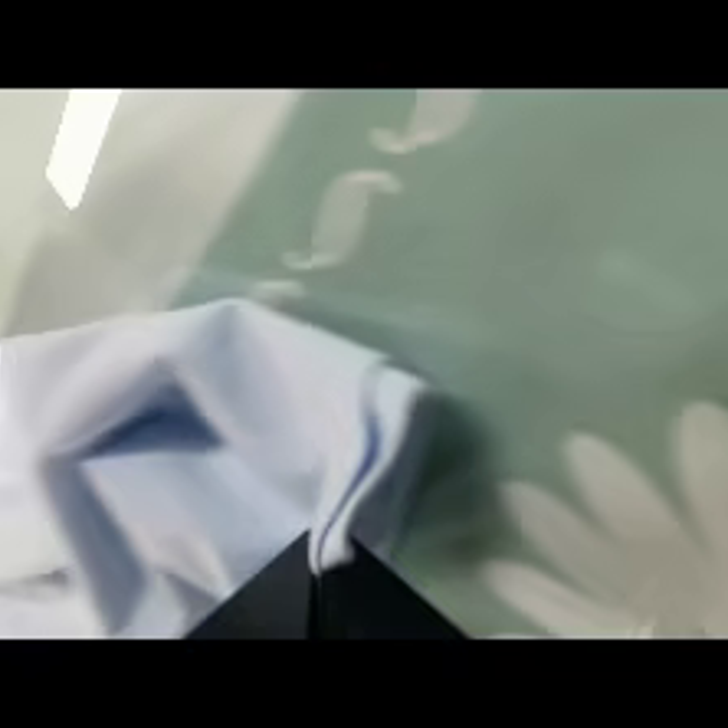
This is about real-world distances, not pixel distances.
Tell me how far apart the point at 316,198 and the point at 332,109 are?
0.74 inches

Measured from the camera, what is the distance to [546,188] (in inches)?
5.15

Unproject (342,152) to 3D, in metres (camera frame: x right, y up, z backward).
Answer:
(-0.004, 0.042, -0.152)

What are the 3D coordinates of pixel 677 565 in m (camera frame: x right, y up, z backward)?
(0.059, -0.038, -0.144)

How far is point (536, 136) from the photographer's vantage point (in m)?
0.13

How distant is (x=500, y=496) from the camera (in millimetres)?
163

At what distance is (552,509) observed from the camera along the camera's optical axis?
0.512 feet

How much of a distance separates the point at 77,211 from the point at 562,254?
146 mm

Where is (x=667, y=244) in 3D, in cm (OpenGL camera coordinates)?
(4.7, 1.9, -12.3)

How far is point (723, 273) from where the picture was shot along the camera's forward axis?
0.12m

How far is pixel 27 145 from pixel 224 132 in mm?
83

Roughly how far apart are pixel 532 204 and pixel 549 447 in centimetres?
4.8

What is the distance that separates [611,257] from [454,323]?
0.03 m

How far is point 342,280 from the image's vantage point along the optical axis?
0.17m

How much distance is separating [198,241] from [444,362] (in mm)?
73

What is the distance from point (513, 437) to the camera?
6.09 inches

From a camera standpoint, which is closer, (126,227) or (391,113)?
(391,113)

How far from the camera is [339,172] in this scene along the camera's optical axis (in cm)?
15.5

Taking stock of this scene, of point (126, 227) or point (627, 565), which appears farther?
point (126, 227)

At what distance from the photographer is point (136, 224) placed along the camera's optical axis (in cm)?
20.2
